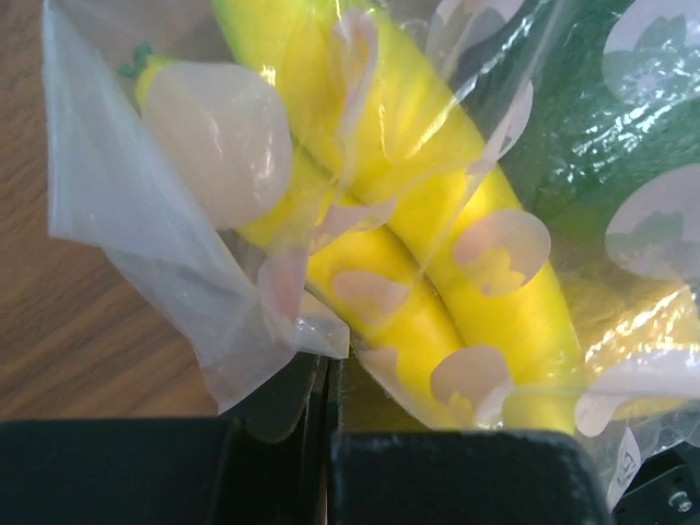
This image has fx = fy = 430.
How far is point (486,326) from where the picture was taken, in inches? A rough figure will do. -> 6 inches
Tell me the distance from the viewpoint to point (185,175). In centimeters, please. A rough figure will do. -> 14 centimeters
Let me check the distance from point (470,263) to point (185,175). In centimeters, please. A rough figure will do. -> 10 centimeters
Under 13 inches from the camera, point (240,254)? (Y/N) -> Y
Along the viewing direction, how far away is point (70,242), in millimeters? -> 142 millimeters
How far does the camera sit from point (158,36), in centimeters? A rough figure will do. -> 12 centimeters
